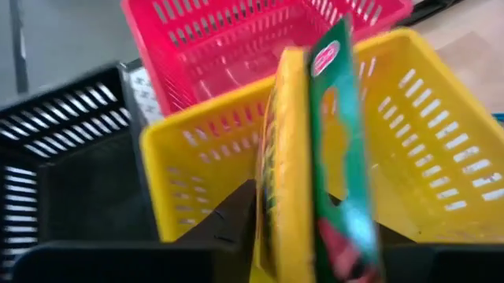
the black basket located at x=68, y=145 L/R of the fingertips: left
the black basket located at x=68, y=145 forward separation from the fingertips along the tool axis (millimeters): 92
